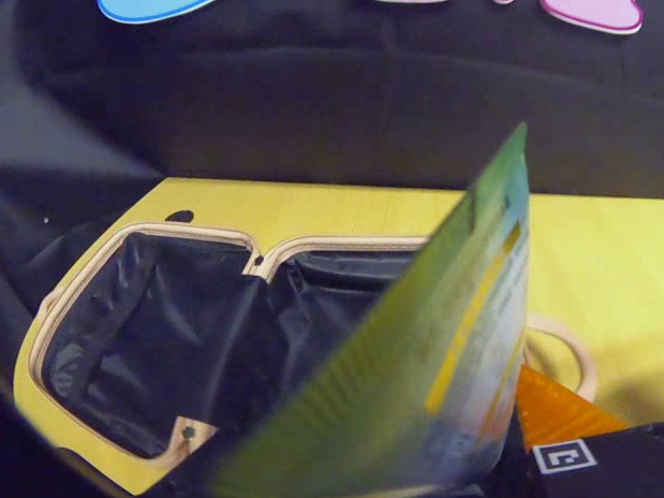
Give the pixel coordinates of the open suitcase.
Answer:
(139, 334)

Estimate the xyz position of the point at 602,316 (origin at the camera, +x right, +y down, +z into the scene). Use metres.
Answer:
(0.295, 0.102, 0.296)

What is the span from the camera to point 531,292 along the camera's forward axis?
34.9cm

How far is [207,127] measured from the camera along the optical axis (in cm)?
49.4

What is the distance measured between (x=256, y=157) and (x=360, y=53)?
259 millimetres

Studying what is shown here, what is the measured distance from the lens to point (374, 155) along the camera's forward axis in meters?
0.479

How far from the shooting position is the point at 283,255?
0.364 m

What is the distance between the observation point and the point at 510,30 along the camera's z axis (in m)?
0.273

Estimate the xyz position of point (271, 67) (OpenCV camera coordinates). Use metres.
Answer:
(-0.095, -0.251, 0.381)

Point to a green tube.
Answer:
(417, 356)

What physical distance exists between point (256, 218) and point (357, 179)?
17.6 centimetres

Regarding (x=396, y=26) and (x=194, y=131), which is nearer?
(x=396, y=26)

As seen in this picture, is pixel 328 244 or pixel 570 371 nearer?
pixel 570 371

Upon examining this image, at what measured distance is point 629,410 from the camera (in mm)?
202

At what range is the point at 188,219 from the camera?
1.807 feet

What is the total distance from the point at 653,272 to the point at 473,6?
46.6 centimetres

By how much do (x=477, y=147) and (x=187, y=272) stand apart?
16.61 inches

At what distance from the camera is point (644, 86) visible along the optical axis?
26.3 centimetres

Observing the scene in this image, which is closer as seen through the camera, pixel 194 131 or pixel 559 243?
pixel 559 243
